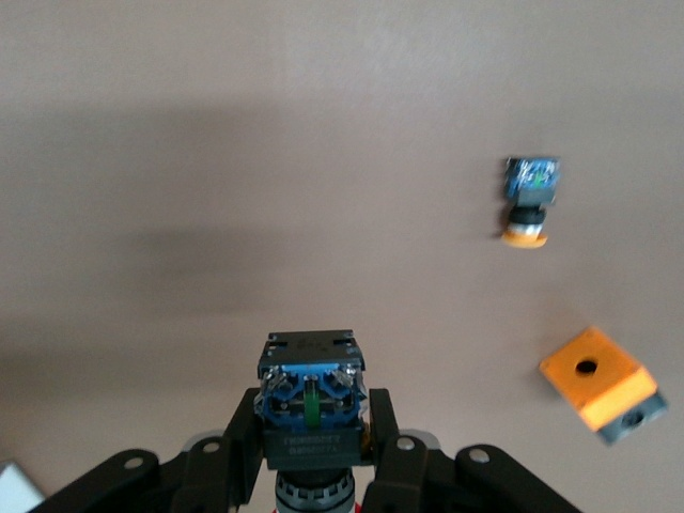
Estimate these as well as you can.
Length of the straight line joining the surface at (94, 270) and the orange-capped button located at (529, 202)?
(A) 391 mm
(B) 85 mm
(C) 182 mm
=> (A)
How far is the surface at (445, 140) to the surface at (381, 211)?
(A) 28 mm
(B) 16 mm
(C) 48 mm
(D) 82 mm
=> (D)
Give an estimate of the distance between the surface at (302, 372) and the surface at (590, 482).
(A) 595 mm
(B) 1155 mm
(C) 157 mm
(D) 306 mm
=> (A)
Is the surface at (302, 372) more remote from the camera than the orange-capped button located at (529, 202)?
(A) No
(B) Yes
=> (A)
